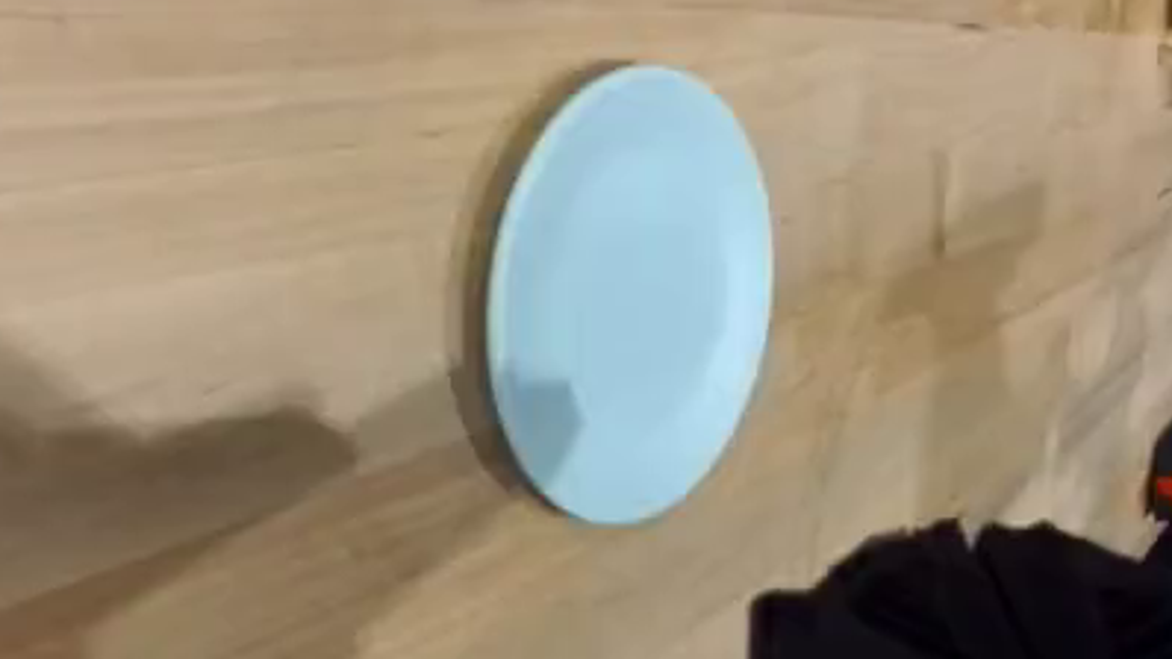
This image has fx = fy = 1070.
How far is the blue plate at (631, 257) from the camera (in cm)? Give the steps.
True size ≈ 11.5 cm
Edge pixels: (631, 69), (631, 522)
Size in pixels = 522 - 69 = 453 px
Distance = focal length * true size / size in pixels = 1070 * 11.5 / 453 = 27.2 cm
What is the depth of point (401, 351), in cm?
22.0
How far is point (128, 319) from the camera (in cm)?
17.3
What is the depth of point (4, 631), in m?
0.166
